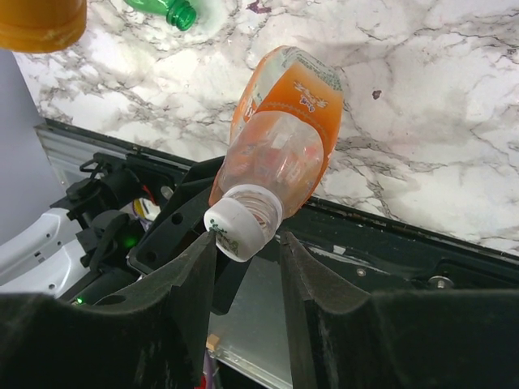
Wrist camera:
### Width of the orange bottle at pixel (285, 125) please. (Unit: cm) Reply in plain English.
Maybe 5.7 centimeters.

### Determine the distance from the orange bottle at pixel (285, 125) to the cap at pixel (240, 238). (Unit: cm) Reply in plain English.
6.7 centimeters or so.

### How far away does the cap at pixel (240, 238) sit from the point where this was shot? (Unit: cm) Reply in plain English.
It's 14.1 centimeters away.

